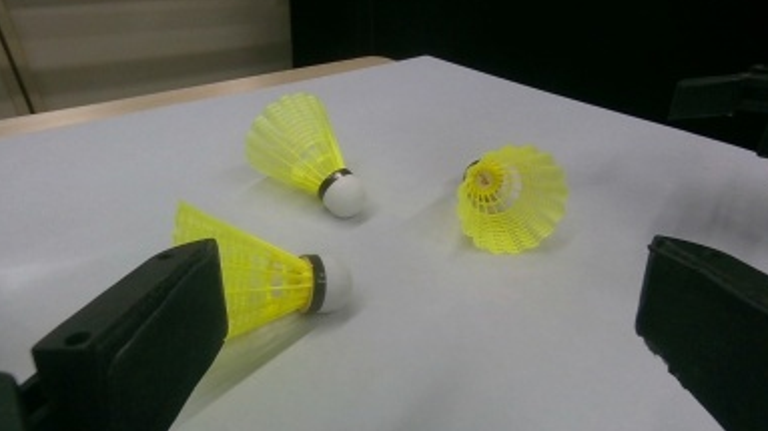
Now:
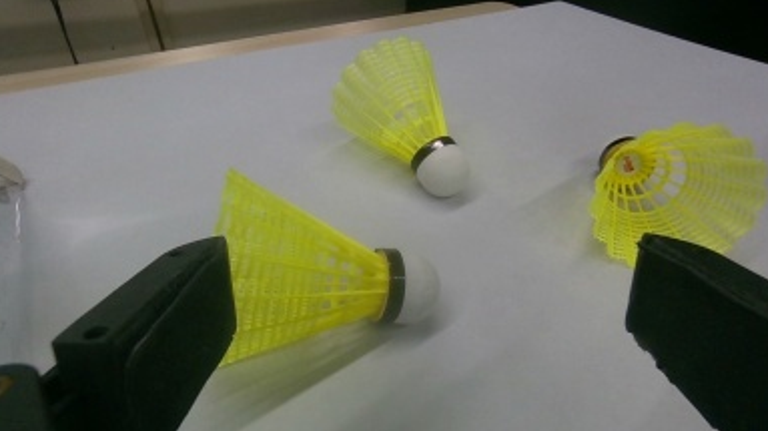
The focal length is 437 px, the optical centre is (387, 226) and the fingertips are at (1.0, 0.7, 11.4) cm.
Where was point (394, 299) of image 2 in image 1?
[318, 292]
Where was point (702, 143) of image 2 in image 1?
[525, 158]
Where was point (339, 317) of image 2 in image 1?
[277, 309]
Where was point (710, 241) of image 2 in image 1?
[540, 228]
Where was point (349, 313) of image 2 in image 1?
[284, 305]
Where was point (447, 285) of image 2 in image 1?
[358, 280]
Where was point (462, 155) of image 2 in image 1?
[358, 182]
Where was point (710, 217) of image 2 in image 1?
[540, 211]
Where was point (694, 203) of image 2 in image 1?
[529, 202]
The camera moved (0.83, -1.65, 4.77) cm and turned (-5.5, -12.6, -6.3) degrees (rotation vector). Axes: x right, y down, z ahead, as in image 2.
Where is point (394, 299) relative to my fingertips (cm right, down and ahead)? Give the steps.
Match in image 1: (318, 292)
Lens distortion: small
With the camera's turn undone = (318, 292) rotated by (5.5, 12.6, 6.3) degrees = (410, 246)
Disparity in y = 246 - 299 = -53 px
Pixels from centre = 246 - 226 = 20 px
Depth = (focal length × move down - pixels from centre × move ahead) / disparity = (437 × (-1.65) - 20 × 4.77) / (-53) = (-721.05 - 95.4) / (-53) = -816.45 / (-53) = 15.4 cm
Right of the camera = (x - centre x) × depth / focal length = (394 - 387) × 15.4 / 437 = 0.2 cm
Down from the camera = (y - centre y) × depth / focal length = (299 - 226) × 15.4 / 437 = 2.6 cm
Offset = (right, down, depth) - fingertips = (0.2, 2.6, 15.4) - (1.0, 0.7, 11.4) = (-0.8, 1.9, 4.0) cm
Between the fingers? no
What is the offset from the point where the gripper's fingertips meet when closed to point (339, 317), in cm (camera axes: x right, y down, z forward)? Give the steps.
Match in image 1: (277, 309)
Lens distortion: small
With the camera's turn undone = (277, 309) rotated by (5.5, 12.6, 6.3) degrees = (370, 257)
Disparity in y = 257 - 317 = -60 px
Pixels from centre = 257 - 226 = 31 px
Depth = (focal length × move down - pixels from centre × move ahead) / disparity = (437 × (-1.65) - 31 × 4.77) / (-60) = (-721.05 - 147.87) / (-60) = -868.92 / (-60) = 14.5 cm
Right of the camera = (x - centre x) × depth / focal length = (339 - 387) × 14.5 / 437 = -1.6 cm
Down from the camera = (y - centre y) × depth / focal length = (317 - 226) × 14.5 / 437 = 3.0 cm
Offset = (right, down, depth) - fingertips = (-1.6, 3.0, 14.5) - (1.0, 0.7, 11.4) = (-2.6, 2.3, 3.1) cm
Between the fingers? no
